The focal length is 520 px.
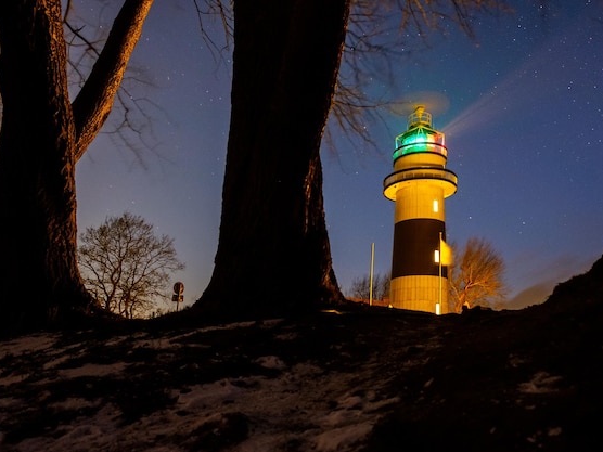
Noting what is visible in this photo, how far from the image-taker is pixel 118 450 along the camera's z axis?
8.12ft

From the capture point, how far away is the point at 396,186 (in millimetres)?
26535

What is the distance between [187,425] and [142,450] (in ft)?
0.94

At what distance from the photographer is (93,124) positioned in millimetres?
7227

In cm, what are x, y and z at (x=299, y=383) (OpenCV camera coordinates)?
(-1, 100, 328)

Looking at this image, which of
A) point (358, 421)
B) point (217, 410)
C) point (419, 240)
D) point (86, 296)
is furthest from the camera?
point (419, 240)

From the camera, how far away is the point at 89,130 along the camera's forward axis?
7.18 metres

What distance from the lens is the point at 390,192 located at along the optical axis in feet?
89.3

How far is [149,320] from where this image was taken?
17.5 ft

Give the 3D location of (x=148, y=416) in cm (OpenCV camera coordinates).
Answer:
(-85, 106, 285)

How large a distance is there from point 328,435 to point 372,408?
0.36 m

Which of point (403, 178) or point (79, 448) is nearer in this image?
point (79, 448)

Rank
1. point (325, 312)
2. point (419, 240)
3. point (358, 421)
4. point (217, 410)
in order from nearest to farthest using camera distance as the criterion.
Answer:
point (358, 421)
point (217, 410)
point (325, 312)
point (419, 240)

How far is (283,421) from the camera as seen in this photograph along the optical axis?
8.67 feet

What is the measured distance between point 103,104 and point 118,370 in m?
4.82

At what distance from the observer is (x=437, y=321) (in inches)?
184

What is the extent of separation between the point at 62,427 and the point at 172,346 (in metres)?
1.38

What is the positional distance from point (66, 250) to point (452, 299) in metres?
33.5

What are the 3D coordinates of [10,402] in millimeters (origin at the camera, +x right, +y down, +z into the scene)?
(-1834, 1114, 3241)

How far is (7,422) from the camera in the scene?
2933mm

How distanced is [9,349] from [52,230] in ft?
4.65

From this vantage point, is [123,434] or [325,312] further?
[325,312]

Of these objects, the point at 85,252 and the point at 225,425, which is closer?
the point at 225,425
